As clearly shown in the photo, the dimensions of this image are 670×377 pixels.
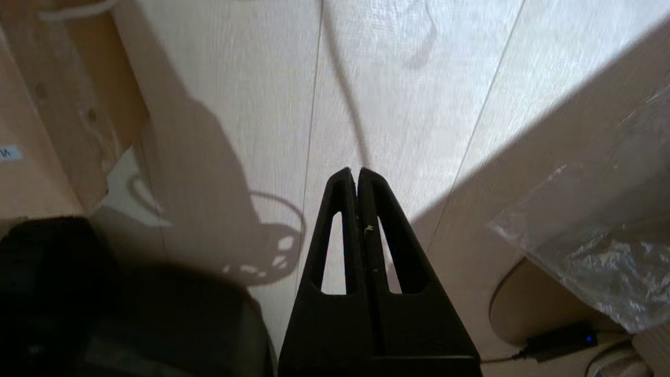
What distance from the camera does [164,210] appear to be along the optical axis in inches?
20.50

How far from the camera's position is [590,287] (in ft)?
1.97

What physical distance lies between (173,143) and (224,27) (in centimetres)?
16.3

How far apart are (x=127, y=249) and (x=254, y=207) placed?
0.680ft

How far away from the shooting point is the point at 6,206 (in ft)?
0.89

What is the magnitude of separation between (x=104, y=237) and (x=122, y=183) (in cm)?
10.3

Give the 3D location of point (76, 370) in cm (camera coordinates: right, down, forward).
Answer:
(-24.2, 17.1, 33.5)

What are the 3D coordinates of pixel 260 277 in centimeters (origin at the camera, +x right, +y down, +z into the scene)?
(-12.4, 14.8, 61.2)

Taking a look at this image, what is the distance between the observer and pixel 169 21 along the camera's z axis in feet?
1.24

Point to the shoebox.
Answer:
[6, 116]

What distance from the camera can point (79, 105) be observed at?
30.0 centimetres

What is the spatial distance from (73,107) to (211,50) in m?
0.16

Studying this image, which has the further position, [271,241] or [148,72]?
[271,241]

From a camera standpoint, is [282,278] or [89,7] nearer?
[89,7]

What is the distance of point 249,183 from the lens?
1.680ft

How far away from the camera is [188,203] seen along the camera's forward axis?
1.712 feet

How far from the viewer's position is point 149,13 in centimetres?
37.1
